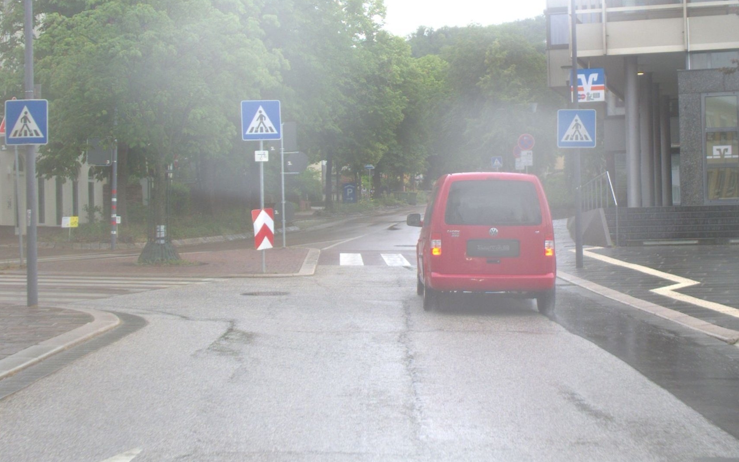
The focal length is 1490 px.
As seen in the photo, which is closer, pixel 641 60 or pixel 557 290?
pixel 557 290

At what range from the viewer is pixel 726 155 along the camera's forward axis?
137 feet

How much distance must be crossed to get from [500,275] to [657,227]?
60.2 ft

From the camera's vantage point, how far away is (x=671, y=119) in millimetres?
56238

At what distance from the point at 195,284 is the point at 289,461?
17162 millimetres

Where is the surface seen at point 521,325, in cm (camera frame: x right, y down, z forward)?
(182, 112, 1783)

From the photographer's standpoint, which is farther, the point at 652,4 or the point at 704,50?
the point at 652,4

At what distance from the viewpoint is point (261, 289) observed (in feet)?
79.1

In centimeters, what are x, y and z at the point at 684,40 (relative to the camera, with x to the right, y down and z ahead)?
(974, -585, 4604)

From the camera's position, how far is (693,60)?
49684 mm

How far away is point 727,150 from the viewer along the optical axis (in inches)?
1641

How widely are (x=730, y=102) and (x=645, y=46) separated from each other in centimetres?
524

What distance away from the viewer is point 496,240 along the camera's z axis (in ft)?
60.9

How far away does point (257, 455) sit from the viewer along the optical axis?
344 inches

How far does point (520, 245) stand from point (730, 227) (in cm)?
1845

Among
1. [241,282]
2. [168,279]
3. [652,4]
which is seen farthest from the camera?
[652,4]

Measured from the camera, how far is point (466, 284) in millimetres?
18497

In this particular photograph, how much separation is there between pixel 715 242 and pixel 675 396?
24258mm

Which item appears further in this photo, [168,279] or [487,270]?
[168,279]

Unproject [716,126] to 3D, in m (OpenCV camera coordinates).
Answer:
(9.73, -2.92, 41.78)

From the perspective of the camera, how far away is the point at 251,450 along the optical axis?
352 inches

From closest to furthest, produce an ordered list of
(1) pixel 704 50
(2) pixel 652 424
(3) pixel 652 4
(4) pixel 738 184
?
(2) pixel 652 424 < (4) pixel 738 184 < (1) pixel 704 50 < (3) pixel 652 4

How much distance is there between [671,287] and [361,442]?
1462 centimetres
